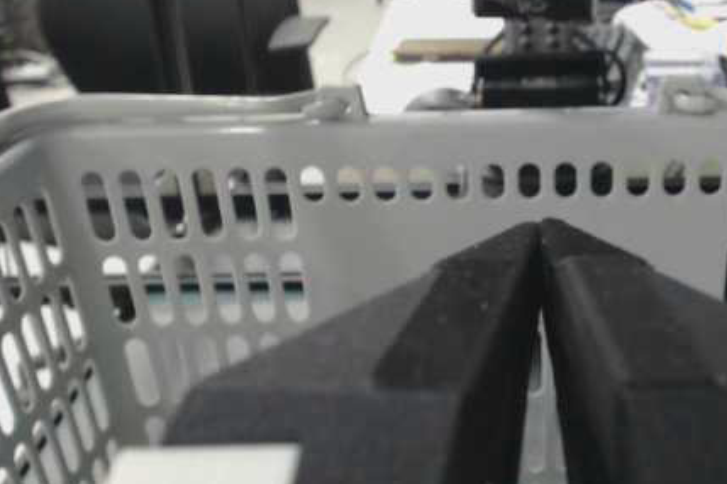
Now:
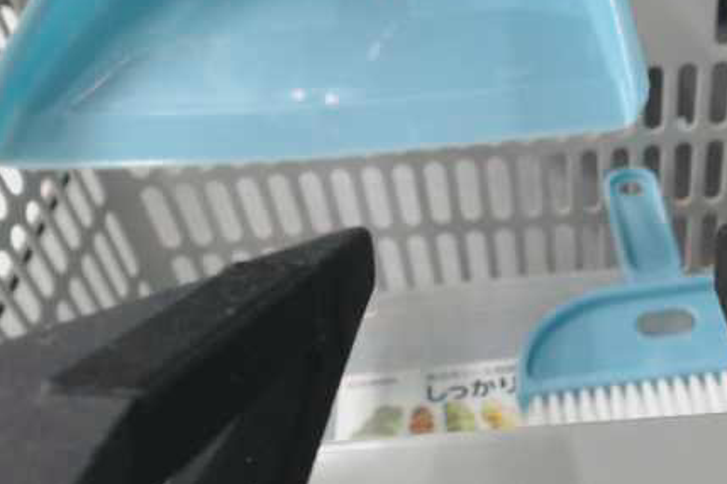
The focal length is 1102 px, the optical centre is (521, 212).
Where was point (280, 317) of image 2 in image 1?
on the gripper
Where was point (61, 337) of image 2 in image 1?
on the gripper
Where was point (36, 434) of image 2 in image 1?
on the gripper
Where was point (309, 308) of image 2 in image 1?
on the gripper
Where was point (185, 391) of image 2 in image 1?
on the gripper
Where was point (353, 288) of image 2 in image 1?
moved
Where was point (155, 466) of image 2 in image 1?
on the gripper
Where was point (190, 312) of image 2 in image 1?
on the gripper
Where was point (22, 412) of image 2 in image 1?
on the gripper
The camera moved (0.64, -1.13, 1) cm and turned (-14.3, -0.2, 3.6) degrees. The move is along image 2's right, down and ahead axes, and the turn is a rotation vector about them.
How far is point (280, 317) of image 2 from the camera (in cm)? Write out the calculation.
Match in image 1: it moves with the camera, so can't triangulate
Estimated depth ≈ 12.2 cm
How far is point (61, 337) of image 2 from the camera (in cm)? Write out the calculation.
Match in image 1: it moves with the camera, so can't triangulate
Estimated depth ≈ 10.1 cm
